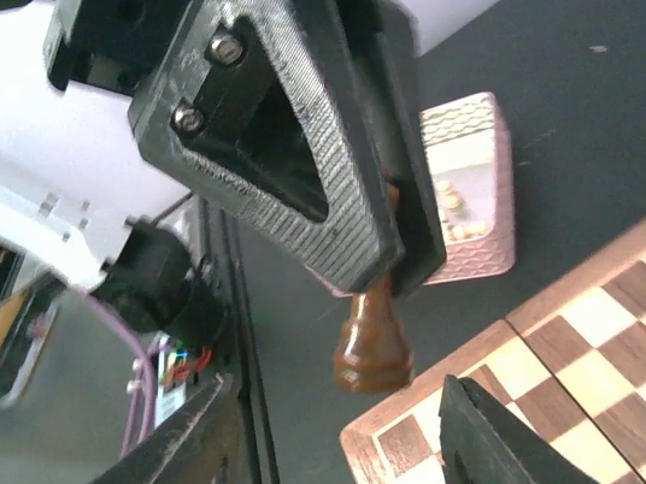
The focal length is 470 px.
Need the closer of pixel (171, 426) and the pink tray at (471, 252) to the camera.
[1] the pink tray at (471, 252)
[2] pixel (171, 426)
2
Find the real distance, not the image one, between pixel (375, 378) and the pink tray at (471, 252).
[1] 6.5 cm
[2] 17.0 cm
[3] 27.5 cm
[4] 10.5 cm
3
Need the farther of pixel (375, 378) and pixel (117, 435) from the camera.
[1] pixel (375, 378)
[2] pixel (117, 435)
2
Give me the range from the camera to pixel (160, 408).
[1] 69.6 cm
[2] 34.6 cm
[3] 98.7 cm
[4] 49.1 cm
4
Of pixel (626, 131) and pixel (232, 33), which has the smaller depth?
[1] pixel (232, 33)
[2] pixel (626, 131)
1
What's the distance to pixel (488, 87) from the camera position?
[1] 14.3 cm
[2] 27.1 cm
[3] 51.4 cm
3
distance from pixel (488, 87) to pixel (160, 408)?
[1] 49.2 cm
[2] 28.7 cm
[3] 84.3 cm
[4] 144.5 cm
1
